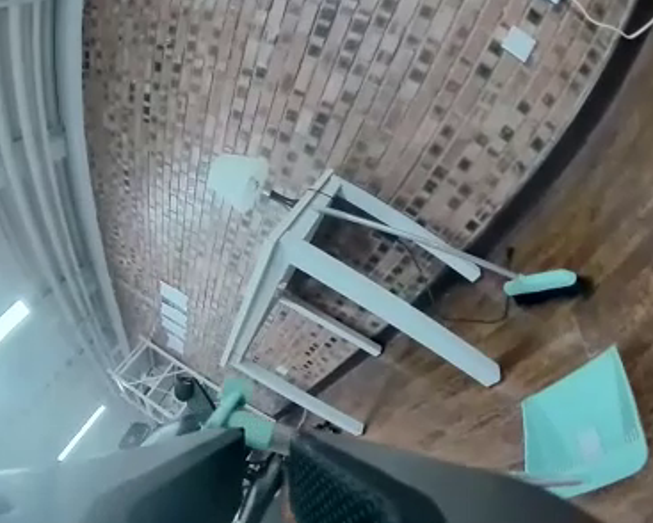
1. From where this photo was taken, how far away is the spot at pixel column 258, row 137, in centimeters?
Its depth is about 107.9 centimeters.
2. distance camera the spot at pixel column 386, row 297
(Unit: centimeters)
I'd say 66.9 centimeters.
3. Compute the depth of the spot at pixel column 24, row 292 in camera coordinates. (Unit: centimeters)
Depth: 153.3 centimeters.
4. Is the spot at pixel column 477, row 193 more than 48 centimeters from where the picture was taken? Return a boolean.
true
